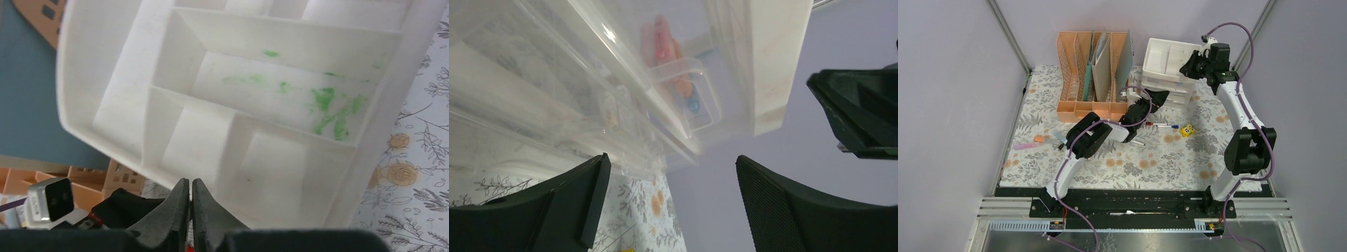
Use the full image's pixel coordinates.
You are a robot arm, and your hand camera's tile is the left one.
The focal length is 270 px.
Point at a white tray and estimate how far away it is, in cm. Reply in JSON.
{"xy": [131, 92], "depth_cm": 23.9}
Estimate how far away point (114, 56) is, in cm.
24.8
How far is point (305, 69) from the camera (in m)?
0.174
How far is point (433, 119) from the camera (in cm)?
30.7
